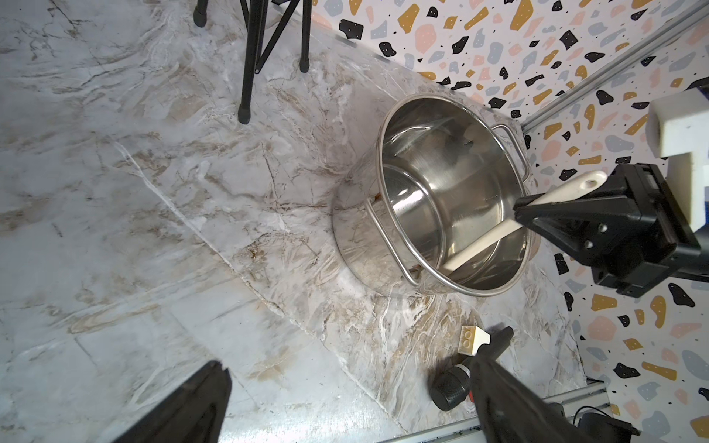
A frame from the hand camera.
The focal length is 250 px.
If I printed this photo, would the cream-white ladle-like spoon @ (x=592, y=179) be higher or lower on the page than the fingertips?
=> higher
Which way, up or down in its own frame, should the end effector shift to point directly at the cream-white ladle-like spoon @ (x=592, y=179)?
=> up
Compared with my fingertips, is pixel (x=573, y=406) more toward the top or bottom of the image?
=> bottom
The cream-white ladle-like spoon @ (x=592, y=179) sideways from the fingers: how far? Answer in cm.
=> 20.1 cm right
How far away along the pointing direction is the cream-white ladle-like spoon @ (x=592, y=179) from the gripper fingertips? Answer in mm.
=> 140 mm
